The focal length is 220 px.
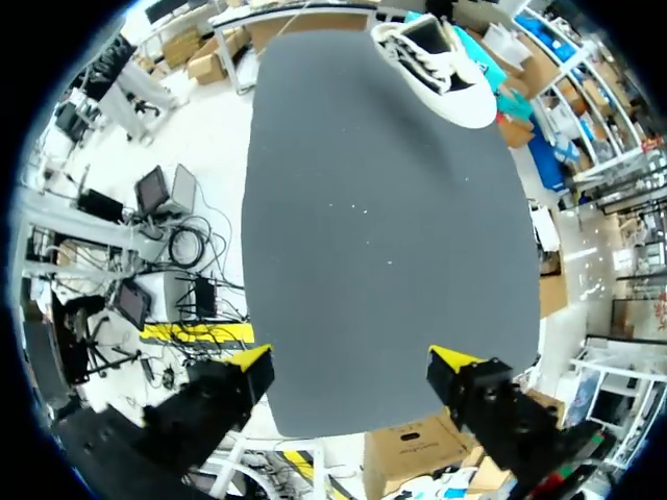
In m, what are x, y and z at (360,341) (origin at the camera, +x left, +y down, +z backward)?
(-0.020, 0.127, -0.357)

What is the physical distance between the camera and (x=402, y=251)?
37.8cm

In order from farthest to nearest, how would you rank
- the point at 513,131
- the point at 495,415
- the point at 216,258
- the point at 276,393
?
the point at 513,131 → the point at 216,258 → the point at 276,393 → the point at 495,415

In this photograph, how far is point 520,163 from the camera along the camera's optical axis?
1.411 metres

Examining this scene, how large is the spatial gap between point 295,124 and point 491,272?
1.714ft

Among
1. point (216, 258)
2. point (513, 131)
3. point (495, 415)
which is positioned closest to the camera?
point (495, 415)

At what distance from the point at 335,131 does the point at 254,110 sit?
0.661 ft

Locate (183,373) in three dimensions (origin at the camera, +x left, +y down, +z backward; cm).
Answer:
(101.9, 66.4, -94.8)

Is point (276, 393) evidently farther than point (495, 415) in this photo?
Yes

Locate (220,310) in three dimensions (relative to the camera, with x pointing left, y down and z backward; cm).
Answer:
(65.0, 22.7, -96.2)

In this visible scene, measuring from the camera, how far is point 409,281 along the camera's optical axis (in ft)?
1.233

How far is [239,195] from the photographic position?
1019 mm

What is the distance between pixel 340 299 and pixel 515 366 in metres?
0.494

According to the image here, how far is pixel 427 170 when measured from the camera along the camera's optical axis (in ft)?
1.314

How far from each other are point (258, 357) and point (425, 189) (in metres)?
0.412

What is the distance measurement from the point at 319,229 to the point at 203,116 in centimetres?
163.7

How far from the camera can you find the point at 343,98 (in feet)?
1.299

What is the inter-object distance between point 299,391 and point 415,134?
1.866 feet

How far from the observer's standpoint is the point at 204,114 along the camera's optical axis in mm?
1070

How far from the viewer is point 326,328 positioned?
0.352m

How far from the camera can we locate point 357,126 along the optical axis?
39.2 centimetres

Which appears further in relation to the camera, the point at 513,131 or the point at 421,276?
the point at 513,131

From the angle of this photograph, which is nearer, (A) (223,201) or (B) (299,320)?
(B) (299,320)
